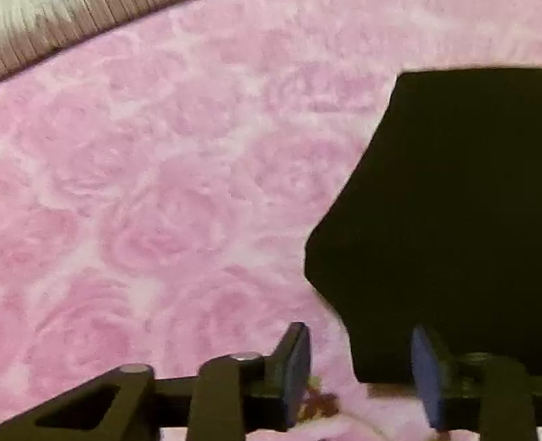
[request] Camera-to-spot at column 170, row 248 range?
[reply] 0.350 meters.
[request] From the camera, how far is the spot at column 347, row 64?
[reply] 0.489 meters.
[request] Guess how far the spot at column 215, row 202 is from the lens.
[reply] 0.377 meters.
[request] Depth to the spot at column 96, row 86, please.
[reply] 0.564 meters.
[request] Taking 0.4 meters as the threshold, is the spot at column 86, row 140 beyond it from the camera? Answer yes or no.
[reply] Yes.
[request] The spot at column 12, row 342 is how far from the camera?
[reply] 0.312 meters.
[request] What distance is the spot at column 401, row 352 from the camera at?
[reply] 0.216 meters.
